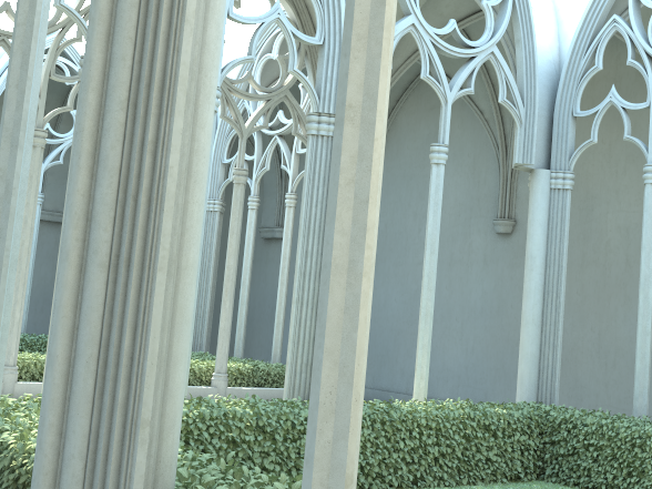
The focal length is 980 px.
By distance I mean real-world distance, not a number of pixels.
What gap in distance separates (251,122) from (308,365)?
6255 millimetres

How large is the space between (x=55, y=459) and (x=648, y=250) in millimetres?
9341

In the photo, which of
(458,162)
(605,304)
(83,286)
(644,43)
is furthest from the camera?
(458,162)

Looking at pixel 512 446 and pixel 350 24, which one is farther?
pixel 512 446

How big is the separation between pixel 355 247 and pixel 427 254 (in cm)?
890

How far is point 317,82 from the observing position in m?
11.1

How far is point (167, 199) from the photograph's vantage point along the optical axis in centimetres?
443

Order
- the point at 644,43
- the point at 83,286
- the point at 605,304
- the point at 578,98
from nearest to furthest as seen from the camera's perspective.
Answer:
the point at 83,286 < the point at 644,43 < the point at 578,98 < the point at 605,304

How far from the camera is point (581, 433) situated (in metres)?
11.4

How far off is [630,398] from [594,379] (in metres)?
0.82

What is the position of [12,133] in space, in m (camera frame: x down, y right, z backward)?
(-0.67, -1.87, -6.00)

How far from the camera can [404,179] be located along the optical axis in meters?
22.4

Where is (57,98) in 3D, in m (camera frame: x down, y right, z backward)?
(-3.87, -7.07, -26.31)

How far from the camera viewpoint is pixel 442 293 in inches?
825

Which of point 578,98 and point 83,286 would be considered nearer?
point 83,286

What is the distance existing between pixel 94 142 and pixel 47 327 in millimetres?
23641

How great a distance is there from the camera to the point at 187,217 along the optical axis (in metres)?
4.72

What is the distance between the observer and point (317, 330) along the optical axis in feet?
10.8

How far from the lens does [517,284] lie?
19319mm

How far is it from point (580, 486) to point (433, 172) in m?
4.11

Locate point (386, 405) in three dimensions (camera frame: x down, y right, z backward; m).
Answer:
(1.67, 0.63, -10.31)

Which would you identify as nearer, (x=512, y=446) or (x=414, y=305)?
(x=512, y=446)

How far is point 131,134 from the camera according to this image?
451cm
